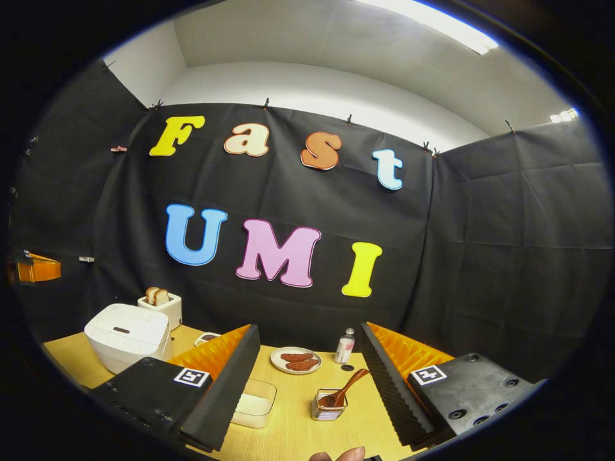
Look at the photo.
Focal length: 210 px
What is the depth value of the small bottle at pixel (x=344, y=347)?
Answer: around 26 inches
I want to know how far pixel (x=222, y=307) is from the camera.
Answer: around 34 inches
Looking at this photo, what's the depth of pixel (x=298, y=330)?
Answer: around 35 inches
